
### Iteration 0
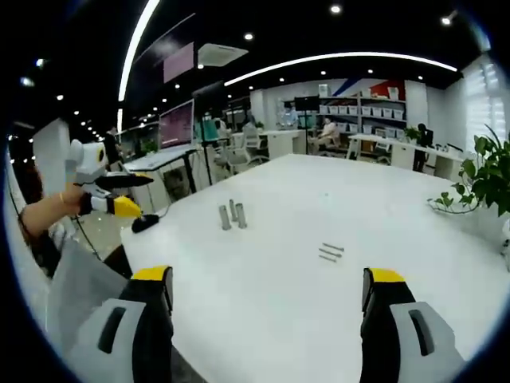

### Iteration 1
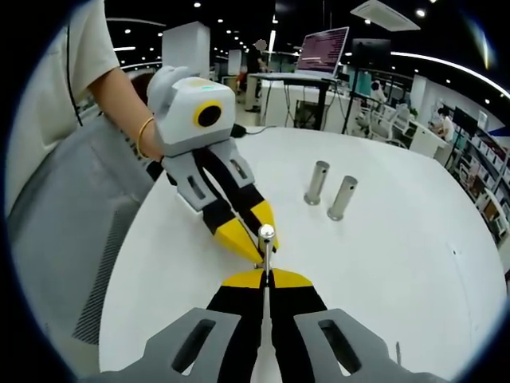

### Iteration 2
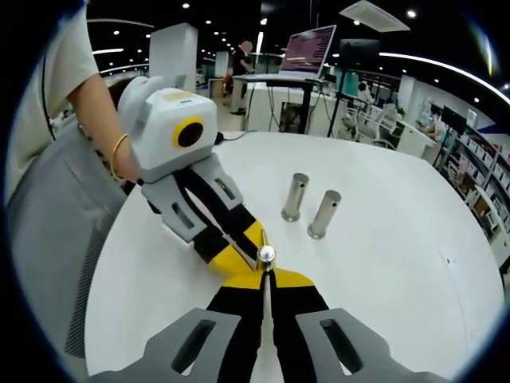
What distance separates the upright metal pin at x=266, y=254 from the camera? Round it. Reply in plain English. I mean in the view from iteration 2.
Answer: The camera depth at the upright metal pin at x=266, y=254 is 12 cm.

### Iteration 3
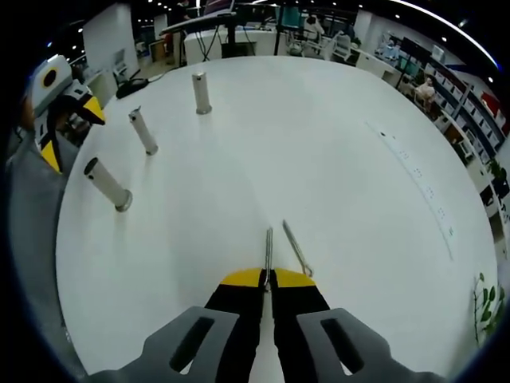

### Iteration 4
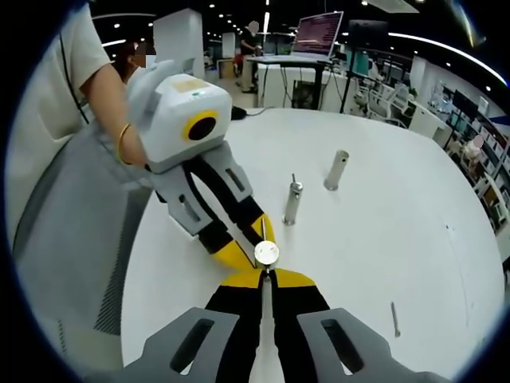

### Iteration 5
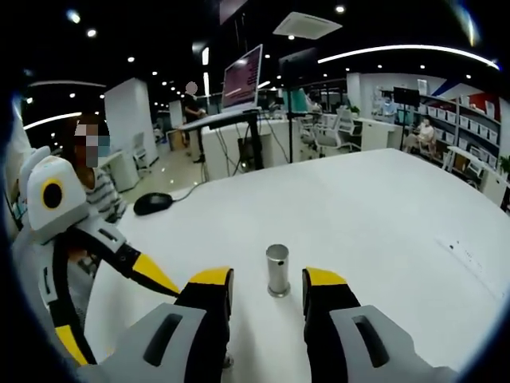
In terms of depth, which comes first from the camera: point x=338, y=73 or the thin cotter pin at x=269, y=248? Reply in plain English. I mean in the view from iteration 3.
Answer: Looking at point x=338, y=73 and the thin cotter pin at x=269, y=248, what sits nearer the lens is the thin cotter pin at x=269, y=248.
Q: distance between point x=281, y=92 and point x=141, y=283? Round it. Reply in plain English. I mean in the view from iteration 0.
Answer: The estimated distance from point x=141, y=283 to point x=281, y=92 is 684 cm.
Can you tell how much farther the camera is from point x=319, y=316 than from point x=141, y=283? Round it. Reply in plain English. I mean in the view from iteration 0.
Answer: The range offset of point x=319, y=316 beyond point x=141, y=283 is 12 cm.
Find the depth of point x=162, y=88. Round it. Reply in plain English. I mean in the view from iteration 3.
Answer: Point x=162, y=88 is at a depth of 29 cm.
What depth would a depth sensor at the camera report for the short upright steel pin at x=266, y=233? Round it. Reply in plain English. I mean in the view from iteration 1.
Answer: The distance from the camera to the short upright steel pin at x=266, y=233 comes out to 13 cm.
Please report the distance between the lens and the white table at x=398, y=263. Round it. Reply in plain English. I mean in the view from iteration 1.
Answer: The white table at x=398, y=263 is at a depth of 16 cm.
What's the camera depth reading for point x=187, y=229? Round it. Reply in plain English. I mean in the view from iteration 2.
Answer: The z-distance from the camera to point x=187, y=229 is 12 cm.
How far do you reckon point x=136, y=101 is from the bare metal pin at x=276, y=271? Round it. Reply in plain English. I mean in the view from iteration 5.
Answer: Straight-line distance, point x=136, y=101 to the bare metal pin at x=276, y=271: 461 cm.
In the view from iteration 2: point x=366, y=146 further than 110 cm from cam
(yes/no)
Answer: No
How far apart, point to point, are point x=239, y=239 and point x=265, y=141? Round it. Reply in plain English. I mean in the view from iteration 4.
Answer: Measured point to point, point x=239, y=239 and point x=265, y=141 are 23 cm apart.
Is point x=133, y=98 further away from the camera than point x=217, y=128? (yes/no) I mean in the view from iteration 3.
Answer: Yes
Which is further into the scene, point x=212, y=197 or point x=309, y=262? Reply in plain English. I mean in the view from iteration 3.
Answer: Comparing point x=212, y=197 with point x=309, y=262, the object at greater depth is point x=212, y=197.
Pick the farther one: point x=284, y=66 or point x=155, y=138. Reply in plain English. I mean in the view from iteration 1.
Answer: As for point x=284, y=66 and point x=155, y=138, the farther away is point x=284, y=66.
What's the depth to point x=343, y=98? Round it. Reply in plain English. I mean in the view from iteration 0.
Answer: The picture puts point x=343, y=98 at a depth of 422 cm.
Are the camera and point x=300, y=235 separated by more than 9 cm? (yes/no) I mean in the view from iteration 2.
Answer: Yes
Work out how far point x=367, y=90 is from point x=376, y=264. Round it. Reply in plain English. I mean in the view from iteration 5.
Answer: The real-world distance between point x=367, y=90 and point x=376, y=264 is approximately 648 cm.
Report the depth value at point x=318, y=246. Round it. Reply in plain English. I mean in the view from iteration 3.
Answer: Measured from the camera, point x=318, y=246 is 13 cm away.
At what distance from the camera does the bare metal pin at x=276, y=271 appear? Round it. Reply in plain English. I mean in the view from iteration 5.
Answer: Relative to the camera, the bare metal pin at x=276, y=271 sits at a depth of 13 cm.
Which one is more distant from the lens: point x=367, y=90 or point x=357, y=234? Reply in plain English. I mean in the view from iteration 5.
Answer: Between point x=367, y=90 and point x=357, y=234, the object deeper in the scene is point x=367, y=90.
